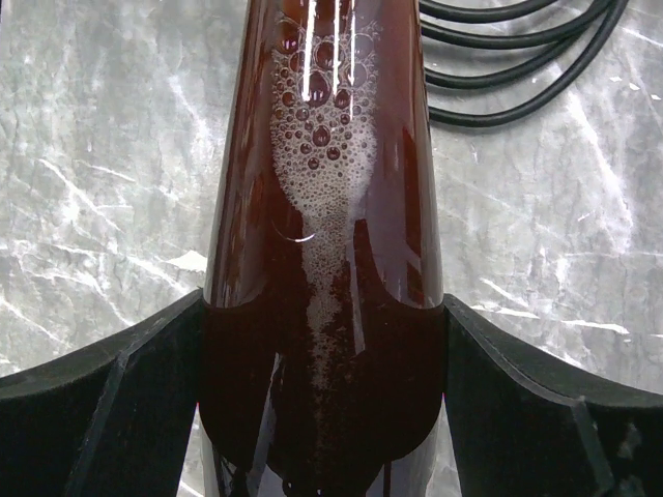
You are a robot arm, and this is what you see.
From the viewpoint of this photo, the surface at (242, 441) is 11 centimeters away.
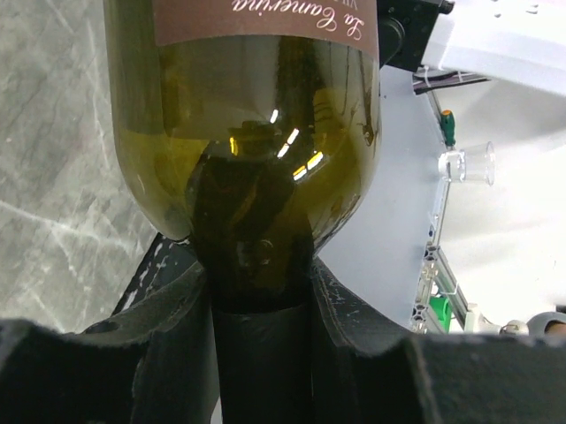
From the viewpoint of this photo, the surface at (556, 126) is 85 centimeters away.
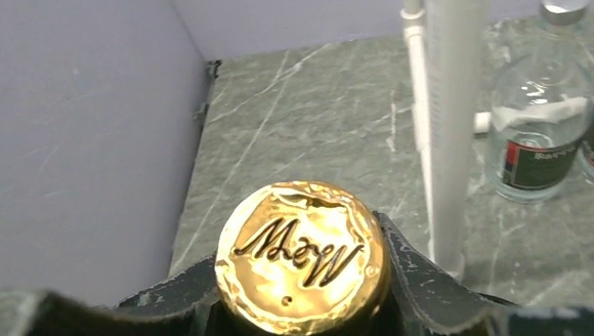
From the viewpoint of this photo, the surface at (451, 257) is 38 centimeters away.
